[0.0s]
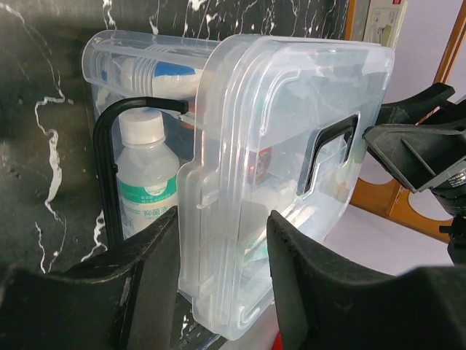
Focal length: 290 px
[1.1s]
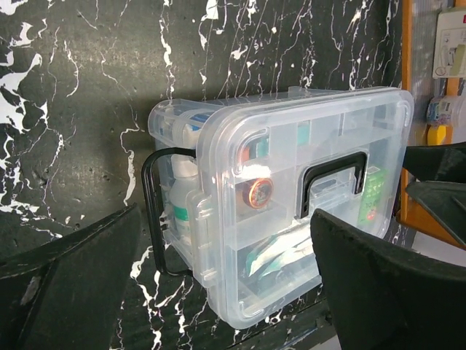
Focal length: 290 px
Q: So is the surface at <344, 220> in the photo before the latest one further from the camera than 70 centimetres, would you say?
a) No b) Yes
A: b) Yes
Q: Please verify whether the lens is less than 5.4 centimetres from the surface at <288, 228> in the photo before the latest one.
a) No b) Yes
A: a) No
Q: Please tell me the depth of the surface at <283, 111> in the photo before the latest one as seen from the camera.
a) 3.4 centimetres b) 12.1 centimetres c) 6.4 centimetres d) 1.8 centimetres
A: b) 12.1 centimetres
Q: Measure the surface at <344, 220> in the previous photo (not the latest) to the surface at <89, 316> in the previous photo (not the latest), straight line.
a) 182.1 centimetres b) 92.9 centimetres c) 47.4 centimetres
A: b) 92.9 centimetres
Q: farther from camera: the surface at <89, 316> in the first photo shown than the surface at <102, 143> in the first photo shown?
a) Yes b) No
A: b) No
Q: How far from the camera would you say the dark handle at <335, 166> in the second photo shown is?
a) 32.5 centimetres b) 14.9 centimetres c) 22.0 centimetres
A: c) 22.0 centimetres
